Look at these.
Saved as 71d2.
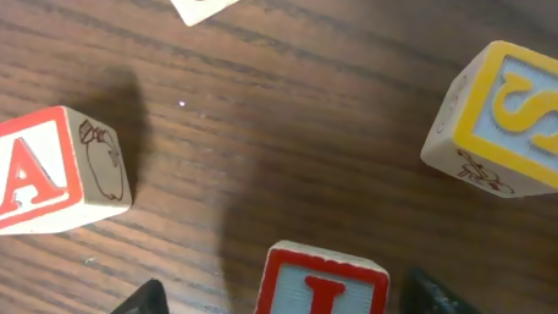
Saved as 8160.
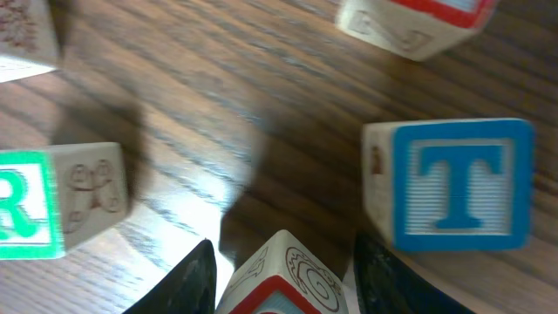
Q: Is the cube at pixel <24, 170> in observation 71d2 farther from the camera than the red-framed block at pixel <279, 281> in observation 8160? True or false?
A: true
